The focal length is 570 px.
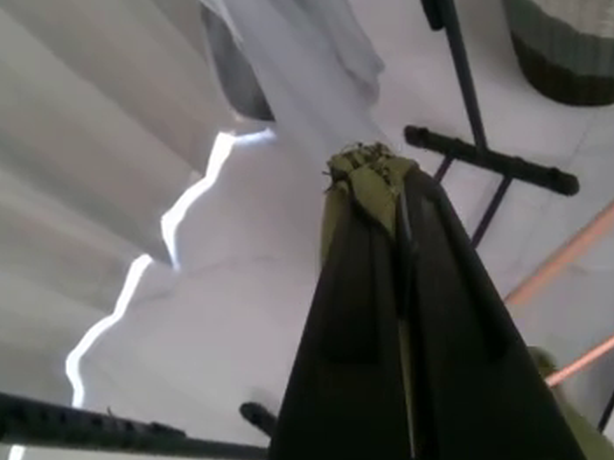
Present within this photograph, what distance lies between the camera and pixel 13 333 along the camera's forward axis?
132.4 centimetres

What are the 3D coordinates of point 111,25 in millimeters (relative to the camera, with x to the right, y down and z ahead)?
(-398, -419, 1164)

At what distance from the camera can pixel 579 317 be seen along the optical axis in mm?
1051

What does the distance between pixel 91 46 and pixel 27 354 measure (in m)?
0.727

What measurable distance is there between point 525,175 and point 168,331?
2.980ft

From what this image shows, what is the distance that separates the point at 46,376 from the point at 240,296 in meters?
0.503

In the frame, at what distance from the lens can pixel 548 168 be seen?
3.783ft

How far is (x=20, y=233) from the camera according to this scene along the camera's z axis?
1222 mm

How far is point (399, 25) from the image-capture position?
1516 millimetres

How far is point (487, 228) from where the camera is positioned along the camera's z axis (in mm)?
1189

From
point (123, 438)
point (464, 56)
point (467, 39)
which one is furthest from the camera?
point (467, 39)

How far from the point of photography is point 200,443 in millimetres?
770

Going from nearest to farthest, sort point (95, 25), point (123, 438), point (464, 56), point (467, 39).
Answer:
point (123, 438) → point (464, 56) → point (95, 25) → point (467, 39)

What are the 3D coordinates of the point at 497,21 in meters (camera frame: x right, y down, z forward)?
(0.481, -0.523, 1.378)

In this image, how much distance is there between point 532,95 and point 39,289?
1.203 meters

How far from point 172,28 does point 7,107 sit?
1.282 feet

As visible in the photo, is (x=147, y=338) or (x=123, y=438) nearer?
(x=123, y=438)

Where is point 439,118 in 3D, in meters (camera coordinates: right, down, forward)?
(0.321, -0.268, 1.337)

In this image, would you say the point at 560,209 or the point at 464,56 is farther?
the point at 560,209

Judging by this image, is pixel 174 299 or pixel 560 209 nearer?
pixel 560 209

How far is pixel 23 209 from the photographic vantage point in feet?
3.951

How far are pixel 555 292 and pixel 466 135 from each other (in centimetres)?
41.1

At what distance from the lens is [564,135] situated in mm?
1196
